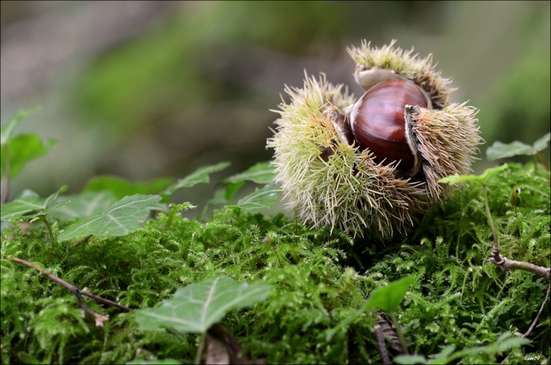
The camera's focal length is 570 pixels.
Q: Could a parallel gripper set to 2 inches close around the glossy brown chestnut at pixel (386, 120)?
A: Yes
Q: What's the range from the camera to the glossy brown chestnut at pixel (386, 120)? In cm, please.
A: 19.1 centimetres
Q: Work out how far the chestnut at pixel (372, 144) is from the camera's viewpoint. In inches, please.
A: 7.6 inches
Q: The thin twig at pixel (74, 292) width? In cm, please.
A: 0.2 centimetres
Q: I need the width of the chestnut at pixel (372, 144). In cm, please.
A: 6.5 centimetres
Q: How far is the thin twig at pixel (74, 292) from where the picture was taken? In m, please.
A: 0.166 metres
